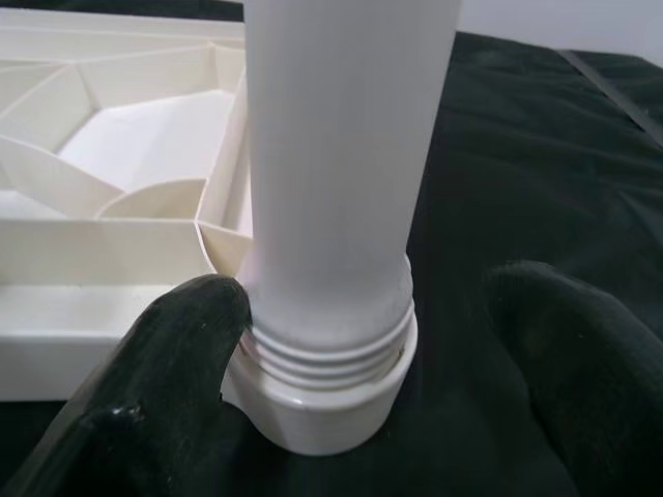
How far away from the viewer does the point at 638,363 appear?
60 mm

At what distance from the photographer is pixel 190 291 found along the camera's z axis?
0.080 m

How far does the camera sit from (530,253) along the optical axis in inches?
7.75

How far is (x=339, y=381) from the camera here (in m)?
0.099

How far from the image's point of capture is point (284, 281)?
8.6cm

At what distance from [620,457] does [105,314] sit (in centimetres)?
16.0

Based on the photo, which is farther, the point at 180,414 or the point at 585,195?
the point at 585,195

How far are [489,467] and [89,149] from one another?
0.850 feet

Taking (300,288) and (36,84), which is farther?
(36,84)

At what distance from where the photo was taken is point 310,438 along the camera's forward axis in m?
0.109

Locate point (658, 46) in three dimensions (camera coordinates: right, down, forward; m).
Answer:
(0.361, -0.217, 0.459)

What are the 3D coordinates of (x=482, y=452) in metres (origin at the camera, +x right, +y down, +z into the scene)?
(0.044, 0.060, 0.119)

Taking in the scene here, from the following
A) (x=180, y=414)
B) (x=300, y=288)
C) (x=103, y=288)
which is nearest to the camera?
(x=180, y=414)

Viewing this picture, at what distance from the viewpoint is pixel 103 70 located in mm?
293

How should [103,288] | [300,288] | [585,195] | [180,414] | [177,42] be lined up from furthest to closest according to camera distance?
[177,42] → [585,195] → [103,288] → [300,288] → [180,414]

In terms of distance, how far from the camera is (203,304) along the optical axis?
77 millimetres

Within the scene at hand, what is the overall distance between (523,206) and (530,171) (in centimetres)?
4.7

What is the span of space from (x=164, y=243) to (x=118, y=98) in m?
0.199

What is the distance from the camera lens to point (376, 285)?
3.57 inches

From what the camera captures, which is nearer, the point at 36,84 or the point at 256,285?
the point at 256,285

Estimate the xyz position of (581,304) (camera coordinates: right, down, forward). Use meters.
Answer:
(0.044, 0.011, 0.072)

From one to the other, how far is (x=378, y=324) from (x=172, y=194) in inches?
4.67
